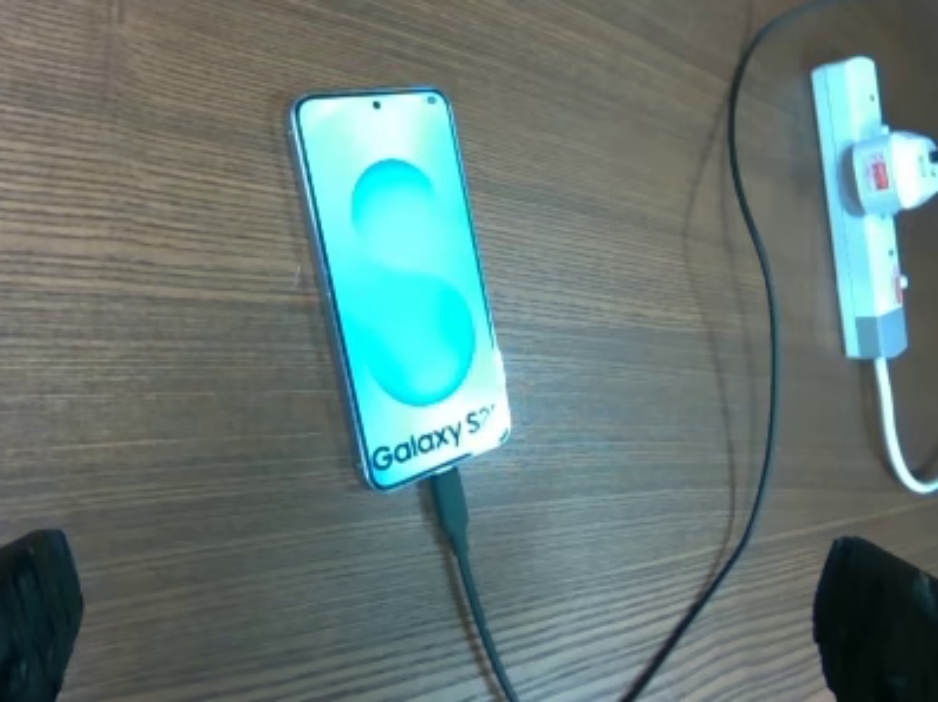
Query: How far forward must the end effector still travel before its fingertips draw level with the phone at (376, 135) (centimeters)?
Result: 21.2
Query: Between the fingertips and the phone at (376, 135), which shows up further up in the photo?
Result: the phone at (376, 135)
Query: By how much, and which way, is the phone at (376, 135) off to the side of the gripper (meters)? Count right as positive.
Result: -0.031
